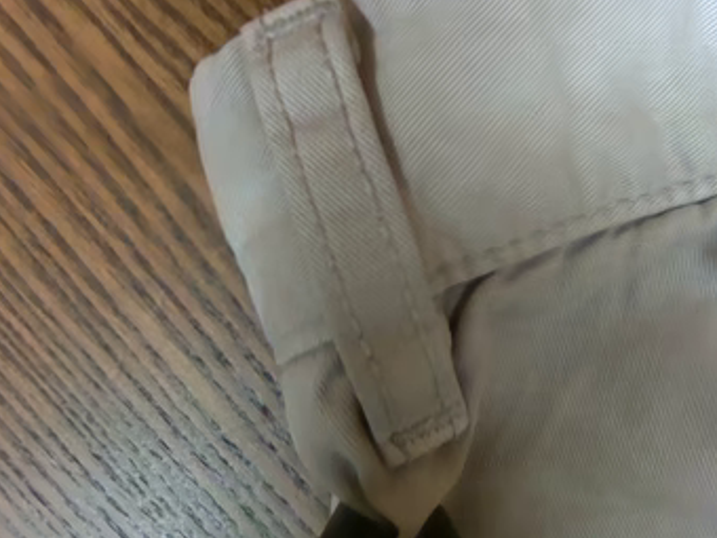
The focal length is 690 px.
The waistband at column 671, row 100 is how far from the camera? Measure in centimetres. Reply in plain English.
The z-distance from the camera to the waistband at column 671, row 100 is 8.8 cm.
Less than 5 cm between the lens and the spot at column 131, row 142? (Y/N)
N
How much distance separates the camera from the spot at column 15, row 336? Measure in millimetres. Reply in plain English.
Looking through the camera, the spot at column 15, row 336 is about 111 mm away.
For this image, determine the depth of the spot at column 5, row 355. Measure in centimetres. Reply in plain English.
The depth of the spot at column 5, row 355 is 11.1 cm.
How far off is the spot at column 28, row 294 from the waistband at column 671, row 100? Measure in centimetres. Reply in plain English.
From the waistband at column 671, row 100 to the spot at column 28, row 294 it is 9.9 cm.
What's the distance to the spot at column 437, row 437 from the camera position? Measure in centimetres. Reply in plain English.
The depth of the spot at column 437, row 437 is 9.2 cm.
